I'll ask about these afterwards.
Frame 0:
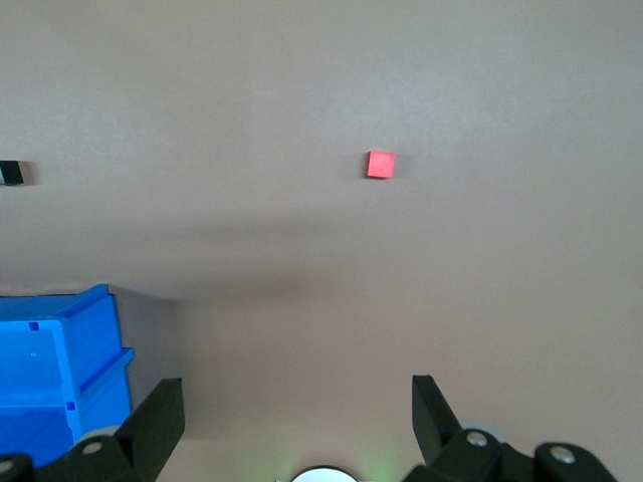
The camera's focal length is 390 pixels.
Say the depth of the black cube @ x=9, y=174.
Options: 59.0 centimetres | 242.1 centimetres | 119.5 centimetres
59.0 centimetres
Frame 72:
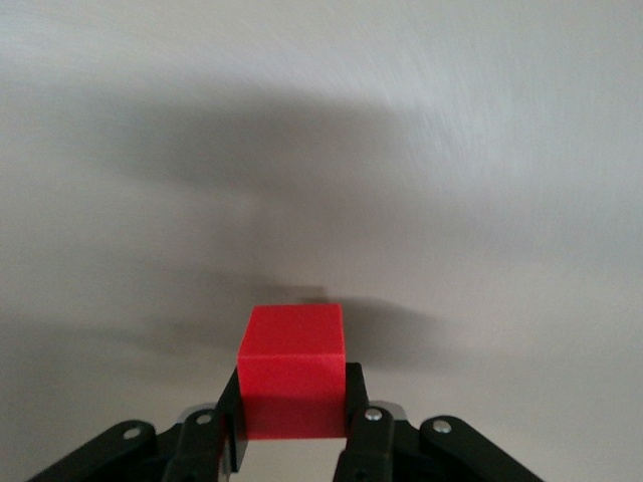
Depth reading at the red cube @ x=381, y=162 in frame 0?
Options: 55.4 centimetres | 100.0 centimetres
55.4 centimetres
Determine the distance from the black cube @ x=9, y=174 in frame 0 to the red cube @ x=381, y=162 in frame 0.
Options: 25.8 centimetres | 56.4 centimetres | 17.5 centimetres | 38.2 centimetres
56.4 centimetres
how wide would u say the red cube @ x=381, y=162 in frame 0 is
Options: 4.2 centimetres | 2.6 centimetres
4.2 centimetres
